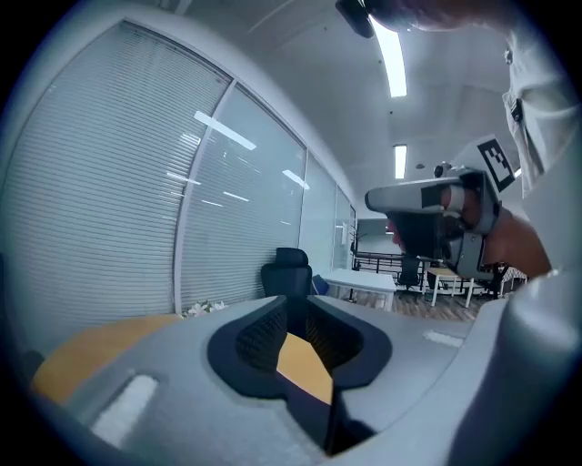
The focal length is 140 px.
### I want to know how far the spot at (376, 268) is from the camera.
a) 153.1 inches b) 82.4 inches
a

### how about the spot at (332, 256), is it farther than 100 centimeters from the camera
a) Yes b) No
a

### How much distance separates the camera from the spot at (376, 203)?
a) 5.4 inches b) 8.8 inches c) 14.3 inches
a

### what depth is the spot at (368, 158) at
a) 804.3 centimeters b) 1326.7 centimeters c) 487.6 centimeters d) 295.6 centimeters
d

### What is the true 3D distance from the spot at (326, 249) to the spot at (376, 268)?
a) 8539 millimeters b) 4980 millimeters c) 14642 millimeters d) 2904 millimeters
d

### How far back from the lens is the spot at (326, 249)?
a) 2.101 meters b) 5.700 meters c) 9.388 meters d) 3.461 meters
a

